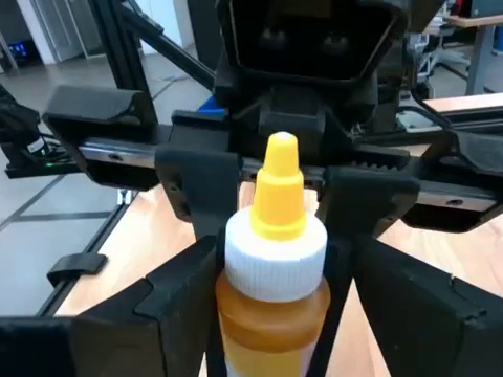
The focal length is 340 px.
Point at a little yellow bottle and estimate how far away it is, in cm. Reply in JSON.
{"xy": [274, 294], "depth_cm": 8.9}
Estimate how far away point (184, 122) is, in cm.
12.7
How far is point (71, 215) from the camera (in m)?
2.15
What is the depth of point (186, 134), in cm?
12.6
